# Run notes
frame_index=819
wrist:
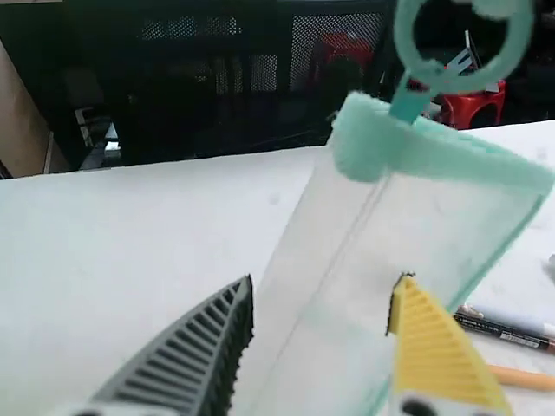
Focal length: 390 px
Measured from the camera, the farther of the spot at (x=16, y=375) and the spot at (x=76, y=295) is the spot at (x=76, y=295).
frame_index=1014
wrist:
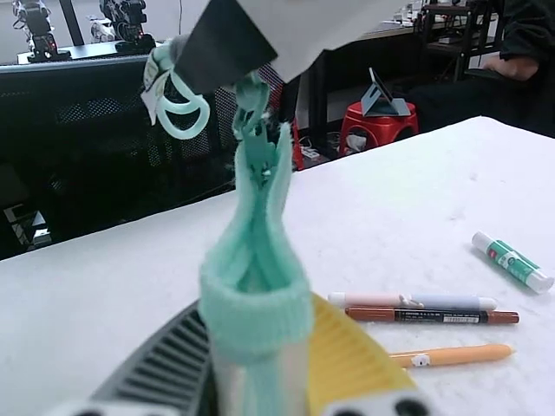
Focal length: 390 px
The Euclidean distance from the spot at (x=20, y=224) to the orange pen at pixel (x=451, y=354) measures 171.1 centimetres.
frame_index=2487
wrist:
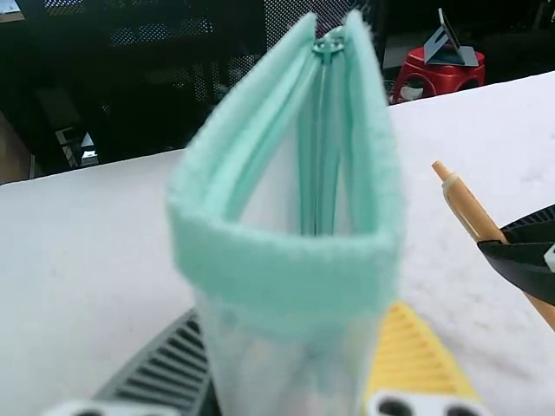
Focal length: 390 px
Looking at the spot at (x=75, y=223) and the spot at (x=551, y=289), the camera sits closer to the spot at (x=551, y=289).
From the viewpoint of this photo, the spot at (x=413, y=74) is 181.1 centimetres away.
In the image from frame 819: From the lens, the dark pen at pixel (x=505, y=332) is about 31.4 centimetres away.
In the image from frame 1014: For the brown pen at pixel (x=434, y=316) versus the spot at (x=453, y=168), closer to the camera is the brown pen at pixel (x=434, y=316).
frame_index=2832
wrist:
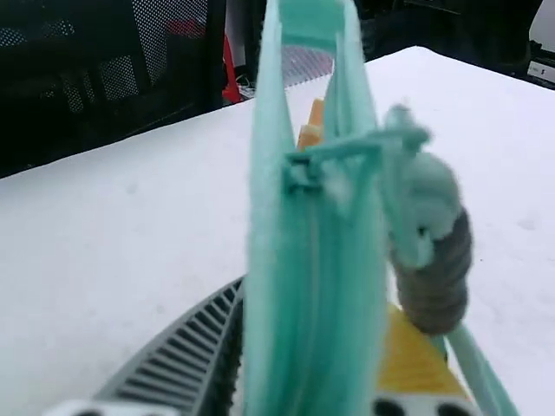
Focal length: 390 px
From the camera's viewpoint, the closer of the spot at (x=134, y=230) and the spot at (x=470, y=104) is the spot at (x=134, y=230).
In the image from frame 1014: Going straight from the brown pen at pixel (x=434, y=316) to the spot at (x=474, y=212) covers 19.6 centimetres.
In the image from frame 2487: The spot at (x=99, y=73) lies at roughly 53.3 centimetres from the camera.
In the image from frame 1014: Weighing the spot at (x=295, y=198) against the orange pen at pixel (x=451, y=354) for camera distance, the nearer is the orange pen at pixel (x=451, y=354).
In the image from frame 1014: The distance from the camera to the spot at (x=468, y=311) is 32.6 centimetres.
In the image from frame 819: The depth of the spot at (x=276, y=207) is 42.6 centimetres.
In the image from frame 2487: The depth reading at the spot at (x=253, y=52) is 56.6 centimetres.
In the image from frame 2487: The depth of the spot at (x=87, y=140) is 70.0 centimetres.
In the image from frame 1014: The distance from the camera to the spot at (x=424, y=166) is 57.3 centimetres.
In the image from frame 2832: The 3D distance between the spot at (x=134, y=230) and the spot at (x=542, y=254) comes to 34.8 centimetres.
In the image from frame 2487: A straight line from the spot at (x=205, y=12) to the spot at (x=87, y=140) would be 34.8 centimetres long.
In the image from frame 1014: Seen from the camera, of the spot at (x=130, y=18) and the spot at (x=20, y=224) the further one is the spot at (x=20, y=224).
